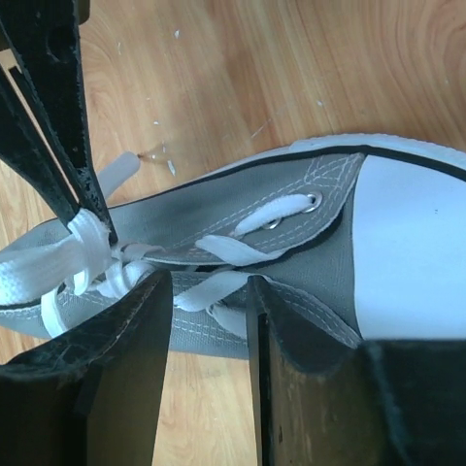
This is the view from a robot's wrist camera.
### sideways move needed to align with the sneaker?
60 mm right

